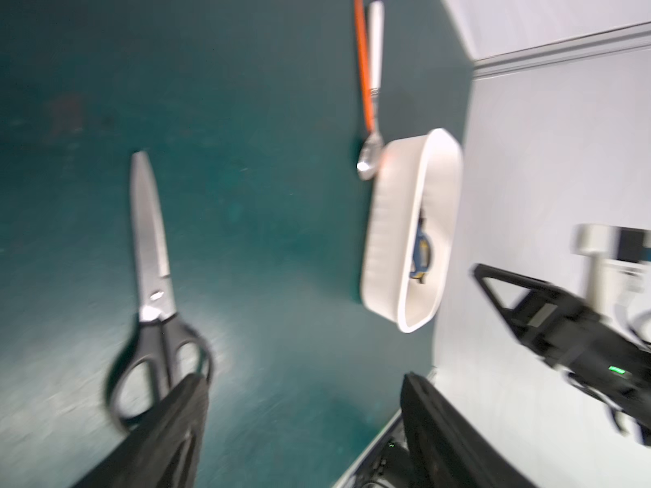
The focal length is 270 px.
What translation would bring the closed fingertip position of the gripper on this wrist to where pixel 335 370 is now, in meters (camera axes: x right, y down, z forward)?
(0.018, 0.105, 0.264)

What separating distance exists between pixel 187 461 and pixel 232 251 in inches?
5.63

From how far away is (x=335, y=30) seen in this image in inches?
10.20

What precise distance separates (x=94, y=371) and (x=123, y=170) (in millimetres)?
109

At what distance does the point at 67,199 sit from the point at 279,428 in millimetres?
272

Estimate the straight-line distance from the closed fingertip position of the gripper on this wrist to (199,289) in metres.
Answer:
0.130

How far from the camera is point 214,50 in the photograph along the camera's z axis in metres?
0.172

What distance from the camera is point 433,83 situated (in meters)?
0.472

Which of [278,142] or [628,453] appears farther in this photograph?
[628,453]

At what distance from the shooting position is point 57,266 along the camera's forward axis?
0.422 feet

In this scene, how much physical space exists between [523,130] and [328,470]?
724mm

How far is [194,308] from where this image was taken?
0.192 m

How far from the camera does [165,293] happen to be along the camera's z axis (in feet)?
0.557

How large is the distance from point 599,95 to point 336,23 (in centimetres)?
60.2

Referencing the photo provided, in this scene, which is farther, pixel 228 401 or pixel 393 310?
pixel 393 310

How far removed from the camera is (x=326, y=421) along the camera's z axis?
36.3 cm

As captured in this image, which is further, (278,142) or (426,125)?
(426,125)

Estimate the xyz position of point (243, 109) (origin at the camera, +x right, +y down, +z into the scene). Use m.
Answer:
(-0.061, -0.094, 0.196)

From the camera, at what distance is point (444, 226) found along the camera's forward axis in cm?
44.1

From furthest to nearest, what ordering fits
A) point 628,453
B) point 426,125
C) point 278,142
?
1. point 628,453
2. point 426,125
3. point 278,142

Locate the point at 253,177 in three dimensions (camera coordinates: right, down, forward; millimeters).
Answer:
(-58, -50, 214)

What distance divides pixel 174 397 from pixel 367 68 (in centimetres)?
33.2

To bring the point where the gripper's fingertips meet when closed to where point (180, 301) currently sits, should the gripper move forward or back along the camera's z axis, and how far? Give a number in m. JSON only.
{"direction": "forward", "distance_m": 0.086}

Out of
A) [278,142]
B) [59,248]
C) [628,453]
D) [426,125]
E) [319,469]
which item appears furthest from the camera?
[628,453]

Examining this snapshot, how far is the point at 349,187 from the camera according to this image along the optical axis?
1.047 ft

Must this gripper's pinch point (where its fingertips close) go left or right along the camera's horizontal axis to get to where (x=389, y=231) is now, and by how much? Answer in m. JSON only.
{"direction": "right", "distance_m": 0.083}

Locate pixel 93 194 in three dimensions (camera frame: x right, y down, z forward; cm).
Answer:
(-12.3, -2.4, 13.5)
